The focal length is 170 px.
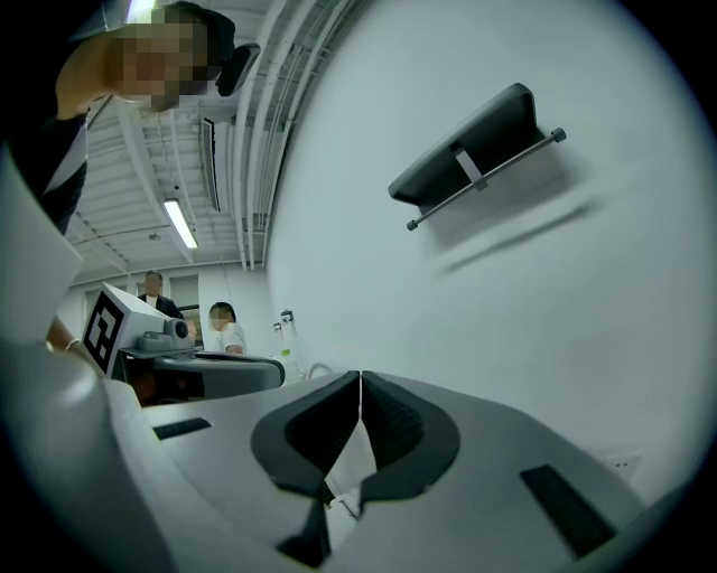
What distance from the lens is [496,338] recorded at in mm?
240

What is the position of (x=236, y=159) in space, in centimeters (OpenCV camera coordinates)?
(-117.3, -122.1, 116.3)

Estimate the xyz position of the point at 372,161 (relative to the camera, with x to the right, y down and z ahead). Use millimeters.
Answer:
(39, -379, 439)

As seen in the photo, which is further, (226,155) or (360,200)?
(226,155)

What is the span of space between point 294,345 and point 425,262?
188.2 cm

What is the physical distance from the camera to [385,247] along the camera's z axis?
44.7 cm

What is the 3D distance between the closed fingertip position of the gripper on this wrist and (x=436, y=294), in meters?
0.290

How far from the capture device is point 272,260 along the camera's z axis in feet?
7.786

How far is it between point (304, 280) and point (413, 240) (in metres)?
0.898

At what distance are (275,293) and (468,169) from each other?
2.774m

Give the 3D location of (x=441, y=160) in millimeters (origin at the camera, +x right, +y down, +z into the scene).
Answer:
(130, -200, 214)

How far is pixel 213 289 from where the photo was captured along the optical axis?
117.08 inches

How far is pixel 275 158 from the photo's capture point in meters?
1.397

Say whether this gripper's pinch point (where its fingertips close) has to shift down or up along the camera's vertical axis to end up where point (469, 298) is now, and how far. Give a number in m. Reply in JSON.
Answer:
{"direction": "up", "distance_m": 0.032}

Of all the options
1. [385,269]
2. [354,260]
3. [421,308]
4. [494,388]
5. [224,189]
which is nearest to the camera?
[494,388]

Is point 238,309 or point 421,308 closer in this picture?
point 421,308

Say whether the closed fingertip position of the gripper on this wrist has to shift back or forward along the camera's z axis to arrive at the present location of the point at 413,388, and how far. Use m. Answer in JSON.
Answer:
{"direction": "back", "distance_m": 0.030}

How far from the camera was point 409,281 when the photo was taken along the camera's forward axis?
39.5 cm

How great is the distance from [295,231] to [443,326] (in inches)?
47.70

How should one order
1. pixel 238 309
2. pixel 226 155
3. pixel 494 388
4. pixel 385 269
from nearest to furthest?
pixel 494 388, pixel 385 269, pixel 226 155, pixel 238 309

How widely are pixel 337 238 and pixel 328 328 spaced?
18.05 inches

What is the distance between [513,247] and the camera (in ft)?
0.679

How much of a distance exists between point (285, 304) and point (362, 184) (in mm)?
1731

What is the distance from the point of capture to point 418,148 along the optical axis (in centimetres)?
31.1

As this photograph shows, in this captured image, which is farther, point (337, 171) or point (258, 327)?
point (258, 327)

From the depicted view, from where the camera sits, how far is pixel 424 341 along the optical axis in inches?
14.76

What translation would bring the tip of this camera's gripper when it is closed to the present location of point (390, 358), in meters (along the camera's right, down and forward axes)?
(0.099, 0.163, 0.372)
